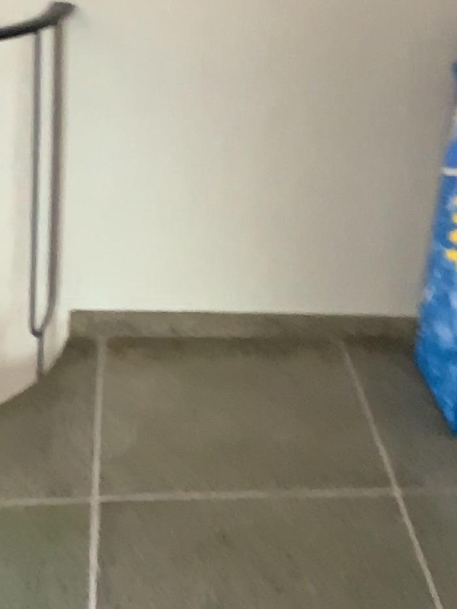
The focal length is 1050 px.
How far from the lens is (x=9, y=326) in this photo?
2946 mm

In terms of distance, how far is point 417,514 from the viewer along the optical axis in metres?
2.39

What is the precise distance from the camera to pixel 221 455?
253cm

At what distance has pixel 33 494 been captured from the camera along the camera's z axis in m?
2.36

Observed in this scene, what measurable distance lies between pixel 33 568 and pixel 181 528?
12.2 inches

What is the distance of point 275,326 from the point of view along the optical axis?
301cm

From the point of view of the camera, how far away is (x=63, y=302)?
291cm

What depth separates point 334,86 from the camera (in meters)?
2.70

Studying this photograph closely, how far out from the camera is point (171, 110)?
2.70 metres

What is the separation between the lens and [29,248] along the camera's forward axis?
112 inches

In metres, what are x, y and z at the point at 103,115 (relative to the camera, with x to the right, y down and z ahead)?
(-0.32, -0.48, 2.70)

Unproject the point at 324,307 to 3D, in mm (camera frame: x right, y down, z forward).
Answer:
(272, 9, 2999)

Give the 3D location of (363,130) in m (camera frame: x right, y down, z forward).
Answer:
(0.36, -0.46, 2.77)
